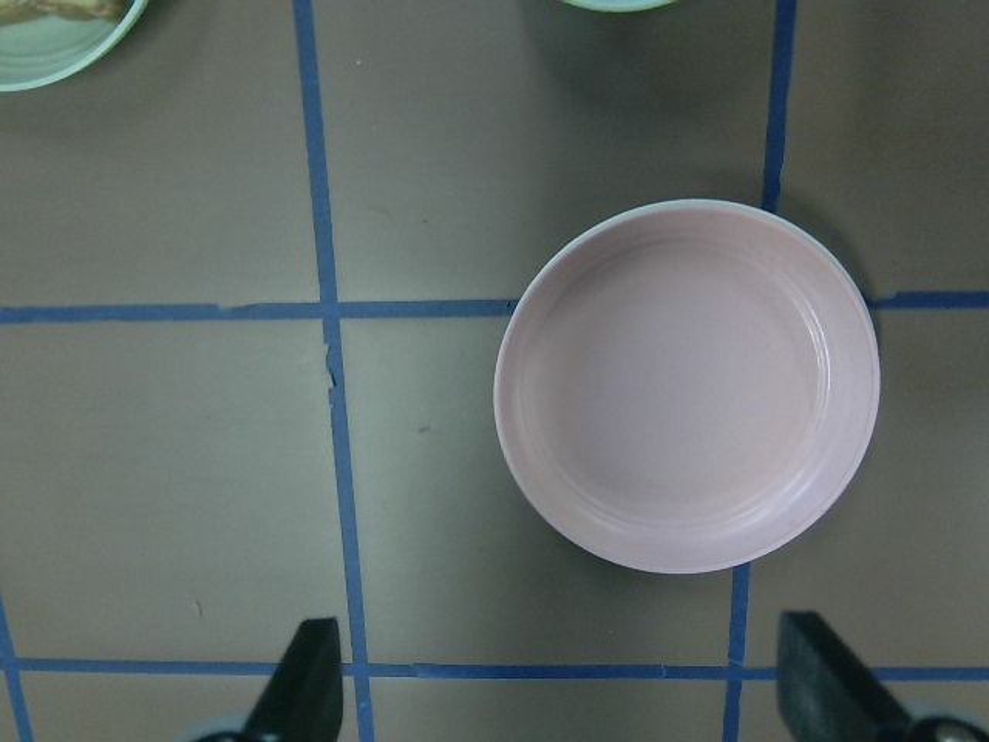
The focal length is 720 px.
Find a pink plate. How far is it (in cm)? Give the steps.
Location: (688, 371)
Edges: (495, 386), (878, 386)
Size in the image = 878 - 495 = 383 px
True size ≈ 19.9 cm
Depth = focal length × true size / size in the image = 720 × 19.9 / 383 = 37.4 cm
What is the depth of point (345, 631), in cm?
45.7
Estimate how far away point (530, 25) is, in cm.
36.1
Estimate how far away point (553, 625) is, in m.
0.45
